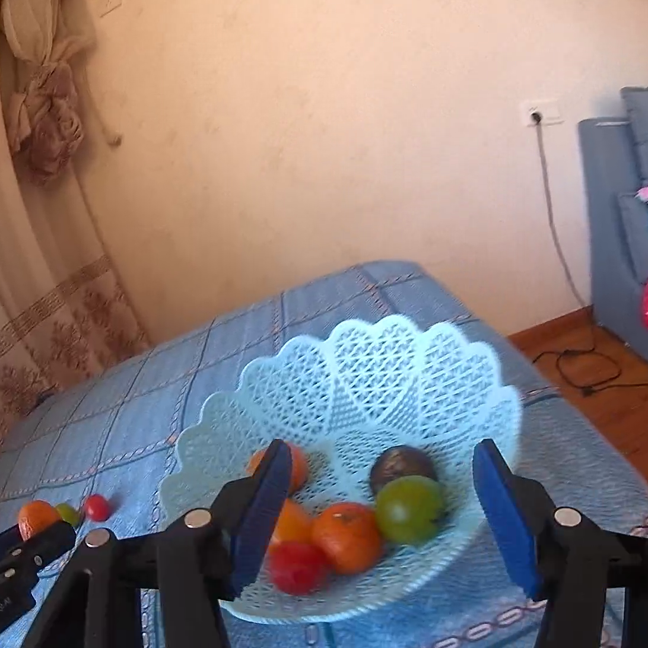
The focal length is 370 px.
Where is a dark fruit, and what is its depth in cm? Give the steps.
Location: (401, 460)
Opposite edges: (370, 474), (429, 459)
Size in pixels = √((429 - 370)² + (474 - 459)²) = 61 px
Actual size ≈ 3.4 cm
Distance from the camera = focal length × actual size / size in pixels = 370 × 3.4 / 61 = 20.6 cm
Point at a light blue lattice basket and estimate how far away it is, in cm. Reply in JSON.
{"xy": [358, 393], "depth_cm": 27.4}
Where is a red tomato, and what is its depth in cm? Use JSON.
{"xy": [299, 567], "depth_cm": 14.2}
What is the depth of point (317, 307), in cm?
45.8
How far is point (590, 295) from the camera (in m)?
1.388
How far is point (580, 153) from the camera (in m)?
1.070
